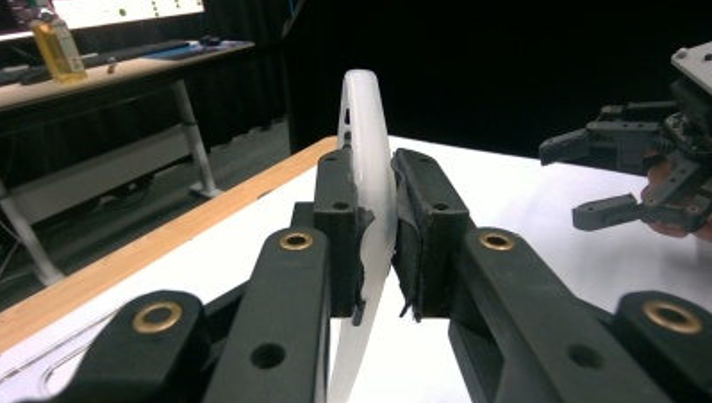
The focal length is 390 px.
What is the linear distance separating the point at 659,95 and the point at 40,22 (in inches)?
60.77

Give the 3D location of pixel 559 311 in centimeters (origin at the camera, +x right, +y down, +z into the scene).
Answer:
(3.1, 1.7, 5.9)

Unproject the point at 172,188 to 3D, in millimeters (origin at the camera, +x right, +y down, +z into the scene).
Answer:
(-1006, -73, 2093)

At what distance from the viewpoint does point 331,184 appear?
93 mm

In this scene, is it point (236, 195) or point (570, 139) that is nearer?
point (570, 139)

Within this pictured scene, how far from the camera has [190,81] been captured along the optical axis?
2202 millimetres

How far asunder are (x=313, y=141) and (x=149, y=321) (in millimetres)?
1628

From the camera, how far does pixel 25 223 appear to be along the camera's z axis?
134.7 cm

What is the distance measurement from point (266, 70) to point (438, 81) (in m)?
1.714

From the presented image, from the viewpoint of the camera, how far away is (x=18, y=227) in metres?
1.323

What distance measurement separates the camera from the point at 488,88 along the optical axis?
1.108 meters

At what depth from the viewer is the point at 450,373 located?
11.49 inches

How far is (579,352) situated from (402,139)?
0.663 meters

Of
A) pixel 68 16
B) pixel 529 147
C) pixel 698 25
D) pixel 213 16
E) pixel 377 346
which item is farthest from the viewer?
pixel 213 16

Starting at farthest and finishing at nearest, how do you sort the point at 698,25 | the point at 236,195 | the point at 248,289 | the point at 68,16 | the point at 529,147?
1. the point at 68,16
2. the point at 529,147
3. the point at 698,25
4. the point at 236,195
5. the point at 248,289

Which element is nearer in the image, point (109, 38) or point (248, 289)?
point (248, 289)

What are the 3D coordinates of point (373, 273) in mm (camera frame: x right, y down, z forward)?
(5, 19, 101)

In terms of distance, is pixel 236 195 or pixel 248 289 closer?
pixel 248 289

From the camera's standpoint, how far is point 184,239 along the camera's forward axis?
501 millimetres

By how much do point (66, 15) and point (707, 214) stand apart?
1.799 m

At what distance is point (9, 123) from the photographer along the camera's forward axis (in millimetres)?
846

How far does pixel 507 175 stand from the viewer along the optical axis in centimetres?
55.7

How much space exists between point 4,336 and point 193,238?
198 millimetres
